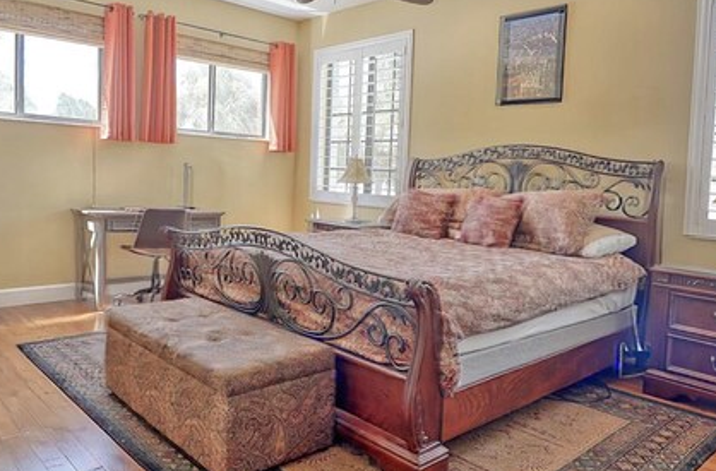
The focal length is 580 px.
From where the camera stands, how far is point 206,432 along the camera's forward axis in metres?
2.24

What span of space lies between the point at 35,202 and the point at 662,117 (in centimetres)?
486

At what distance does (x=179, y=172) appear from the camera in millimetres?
5705

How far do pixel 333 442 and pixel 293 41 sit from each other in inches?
201

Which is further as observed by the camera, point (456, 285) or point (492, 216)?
point (492, 216)

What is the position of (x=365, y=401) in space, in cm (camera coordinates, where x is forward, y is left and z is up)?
(242, -3, -69)

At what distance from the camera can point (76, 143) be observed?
16.5 ft

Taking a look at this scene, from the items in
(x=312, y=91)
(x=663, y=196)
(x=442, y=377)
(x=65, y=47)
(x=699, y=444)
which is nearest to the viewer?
(x=442, y=377)

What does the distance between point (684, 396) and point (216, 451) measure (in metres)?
2.54

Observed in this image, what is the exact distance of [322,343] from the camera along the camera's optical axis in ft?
8.35

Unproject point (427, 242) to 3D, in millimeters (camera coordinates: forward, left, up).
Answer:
(4048, -483, -46)

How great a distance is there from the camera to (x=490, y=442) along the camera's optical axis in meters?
2.65

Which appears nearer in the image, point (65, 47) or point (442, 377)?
point (442, 377)

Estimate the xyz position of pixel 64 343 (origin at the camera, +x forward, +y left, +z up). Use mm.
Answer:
(3885, 1957, -717)

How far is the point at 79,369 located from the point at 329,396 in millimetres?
1792

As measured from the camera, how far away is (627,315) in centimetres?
360

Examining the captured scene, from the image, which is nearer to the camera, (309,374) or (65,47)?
(309,374)

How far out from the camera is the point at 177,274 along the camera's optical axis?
3.59 meters

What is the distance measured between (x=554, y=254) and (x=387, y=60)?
2.86 meters

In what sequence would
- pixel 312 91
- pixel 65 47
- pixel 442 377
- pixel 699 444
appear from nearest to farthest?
1. pixel 442 377
2. pixel 699 444
3. pixel 65 47
4. pixel 312 91

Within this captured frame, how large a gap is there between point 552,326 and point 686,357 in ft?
2.96

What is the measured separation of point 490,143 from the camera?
483 centimetres

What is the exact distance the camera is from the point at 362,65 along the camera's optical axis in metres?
5.84
